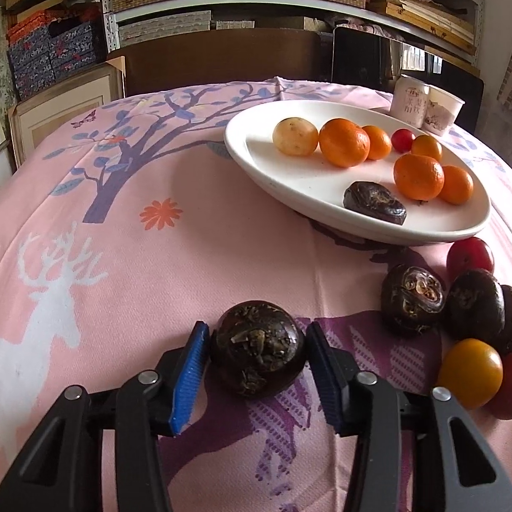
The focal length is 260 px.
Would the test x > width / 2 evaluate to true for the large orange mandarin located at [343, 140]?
Yes.

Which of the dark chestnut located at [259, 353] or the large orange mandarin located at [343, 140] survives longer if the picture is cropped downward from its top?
The dark chestnut.

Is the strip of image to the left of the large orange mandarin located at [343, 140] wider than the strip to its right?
Yes.

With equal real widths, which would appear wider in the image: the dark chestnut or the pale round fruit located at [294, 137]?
The dark chestnut.

